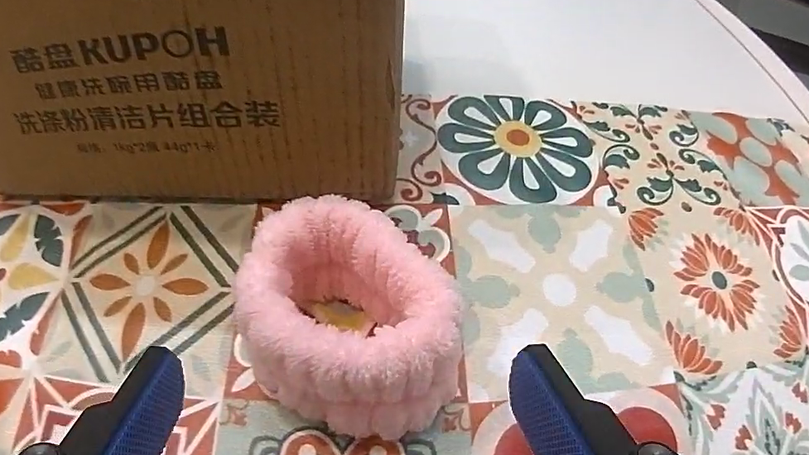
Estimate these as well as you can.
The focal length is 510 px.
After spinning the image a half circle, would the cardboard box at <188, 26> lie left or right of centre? right
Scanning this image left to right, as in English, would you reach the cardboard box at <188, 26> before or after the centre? before
